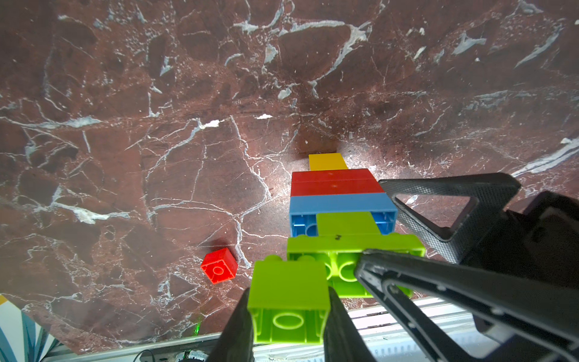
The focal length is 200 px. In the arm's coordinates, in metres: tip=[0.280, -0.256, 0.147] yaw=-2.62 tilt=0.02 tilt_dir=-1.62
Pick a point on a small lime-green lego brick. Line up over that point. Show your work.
Small lime-green lego brick: at (287, 300)
Spot straight below the gripper: (289, 295)
Gap right in the image ≈ -0.001 m
Gap up in the image ≈ 0.014 m (measured parallel to the ground, though from here the point appears below the landing spot)
Image right, in the arm's axes = (cos(yaw), sin(yaw)) = (cos(-2.62), sin(-2.62)) = (-0.867, -0.498)
Image up, in the arm's axes = (-sin(yaw), cos(yaw)) = (0.498, -0.867)
Move = gap right · image right + gap up · image up = -0.001 · (-0.867, -0.498) + 0.014 · (0.498, -0.867) = (0.008, -0.012) m
Goal = tip + move = (0.280, -0.256) + (0.008, -0.012) = (0.288, -0.268) m
Distance to move = √(0.008² + (-0.012)²) = 0.014 m
Lined up before the move (within 0.02 m)? 0.014 < 0.02, so yes
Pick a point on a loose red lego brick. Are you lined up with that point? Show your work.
Loose red lego brick: at (218, 269)
Spot straight below the gripper: (289, 295)
Gap right in the image ≈ -0.090 m
Gap up in the image ≈ -0.118 m (measured parallel to the ground, though from here the point appears above the landing spot)
Image right, in the arm's axes = (cos(yaw), sin(yaw)) = (cos(-2.62), sin(-2.62)) = (-0.867, -0.498)
Image up, in the arm's axes = (-sin(yaw), cos(yaw)) = (0.498, -0.867)
Move = gap right · image right + gap up · image up = -0.090 · (-0.867, -0.498) + (-0.118) · (0.498, -0.867) = (0.019, 0.147) m
Goal = tip + move = (0.280, -0.256) + (0.019, 0.147) = (0.299, -0.109) m
Distance to move = √(0.019² + 0.147²) = 0.148 m
Lined up (within 0.02 m)? 0.148 ≥ 0.02, so no
